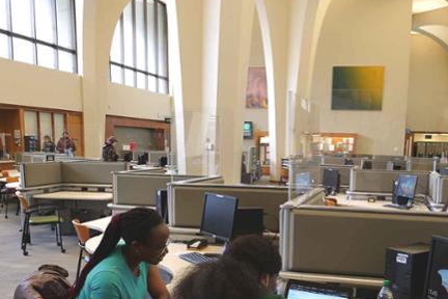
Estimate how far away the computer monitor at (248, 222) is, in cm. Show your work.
Edge pixels: (233, 223), (264, 223)
True span ≈ 23.2 cm
Span in pixels = 264 − 233 = 31 px
Focal length ≈ 440 px
Depth = focal length × true span ÷ span in pixels = 440 × 23.2 ÷ 31 = 329.3 cm
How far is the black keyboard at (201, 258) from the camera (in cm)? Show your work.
Edge pixels: (178, 255), (219, 255)
True span ≈ 30.7 cm
Span in pixels = 219 − 178 = 41 px
Depth = focal length × true span ÷ span in pixels = 440 × 30.7 ÷ 41 = 329.5 cm
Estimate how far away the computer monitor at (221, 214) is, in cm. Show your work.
Edge pixels: (222, 194), (215, 238)
True span ≈ 34.2 cm
Span in pixels = √((222 − 215)² + (238 − 194)²) = 45 px
Depth = focal length × true span ÷ span in pixels = 440 × 34.2 ÷ 45 = 334.4 cm
